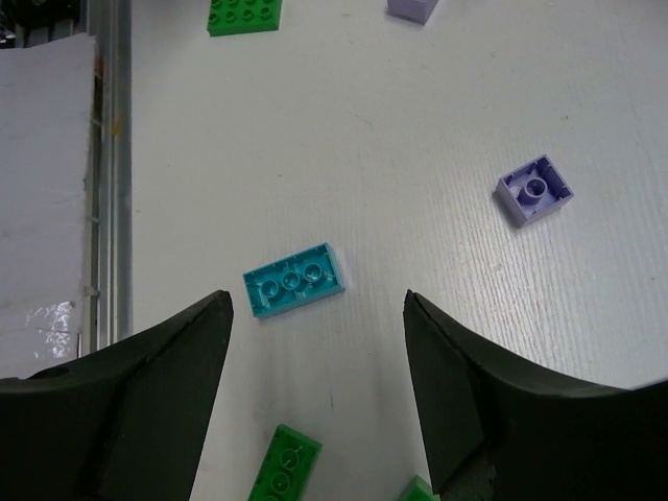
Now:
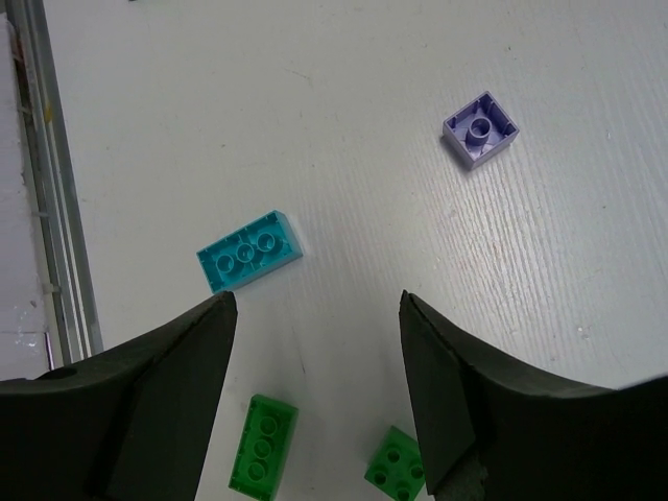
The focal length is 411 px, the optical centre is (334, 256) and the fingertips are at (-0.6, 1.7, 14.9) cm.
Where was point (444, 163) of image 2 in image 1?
[494, 217]
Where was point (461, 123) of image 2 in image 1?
[515, 182]
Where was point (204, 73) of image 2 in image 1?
[270, 107]
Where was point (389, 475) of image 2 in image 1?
out of view
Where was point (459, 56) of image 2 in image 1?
[518, 120]
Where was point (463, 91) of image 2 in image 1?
[519, 152]
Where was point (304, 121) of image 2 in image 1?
[361, 162]
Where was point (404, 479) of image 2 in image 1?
out of view
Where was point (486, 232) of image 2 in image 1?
[531, 289]
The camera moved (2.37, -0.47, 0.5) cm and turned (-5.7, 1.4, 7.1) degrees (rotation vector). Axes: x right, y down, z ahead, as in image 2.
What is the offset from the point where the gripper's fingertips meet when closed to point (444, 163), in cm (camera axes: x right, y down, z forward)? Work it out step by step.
In image 1: (494, 217)
Lens distortion: small
Without the rotation = (494, 217) rotated by (5.7, -1.4, -7.1) degrees = (477, 157)
Parallax in x = 477 − 444 = 33 px
Pixels from centre = 477 − 334 = 143 px
Depth = (focal length × move right − pixels from centre × move ahead) / parallax = (411 × 2.37 − 143 × 0.5) / 33 = (974.07 − 71.5) / 33 = 902.57 / 33 = 27.4 cm
Right of the camera = (x − centre x) × depth / focal length = (444 − 334) × 27.4 / 411 = 7.3 cm
Down from the camera = (y − centre y) × depth / focal length = (163 − 256) × 27.4 / 411 = -6.2 cm
Offset = (right, down, depth) − fingertips = (7.3, -6.2, 27.4) − (-0.6, 1.7, 14.9) = (7.9, -7.9, 12.5) cm
Between the fingers? no
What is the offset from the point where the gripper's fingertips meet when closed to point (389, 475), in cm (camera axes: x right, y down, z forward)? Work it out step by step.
In image 1: out of view, so can't triangulate
Estimated depth ≈ 24.5 cm
Right of the camera = (x − centre x) × depth / focal length = (389 − 334) × 24.5 / 411 = 3.3 cm
Down from the camera = (y − centre y) × depth / focal length = (475 − 256) × 24.5 / 411 = 13.1 cm
Offset = (right, down, depth) − fingertips = (3.3, 13.1, 24.5) − (-0.6, 1.7, 14.9) = (3.9, 11.4, 9.6) cm
Between the fingers? no
